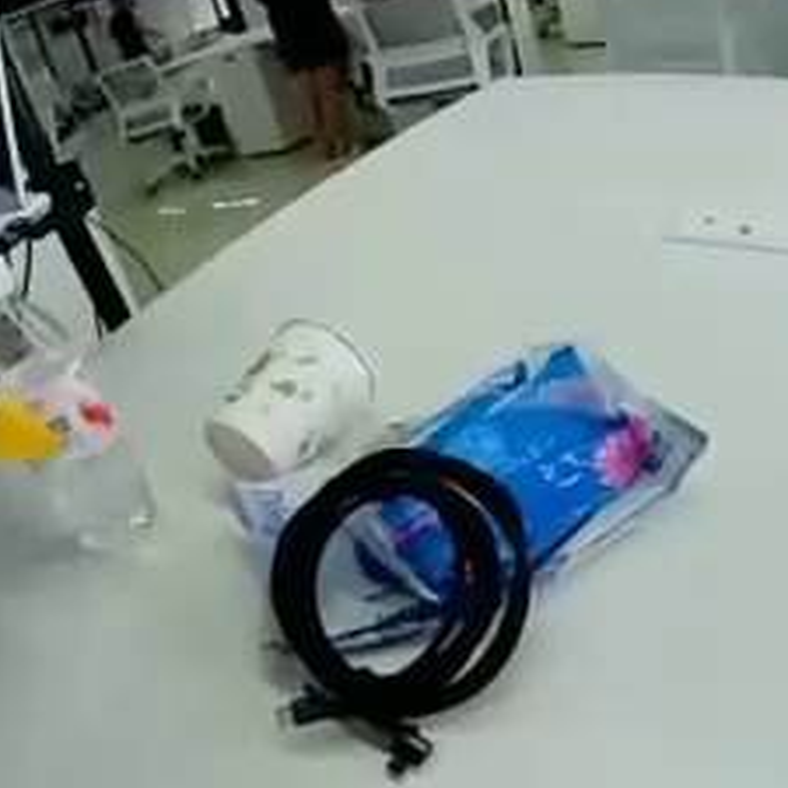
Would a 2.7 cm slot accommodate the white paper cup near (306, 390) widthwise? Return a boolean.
False
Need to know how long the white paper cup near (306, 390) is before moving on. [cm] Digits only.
9.6
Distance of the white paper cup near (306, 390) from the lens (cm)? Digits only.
39.3
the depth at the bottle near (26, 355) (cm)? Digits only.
35.9
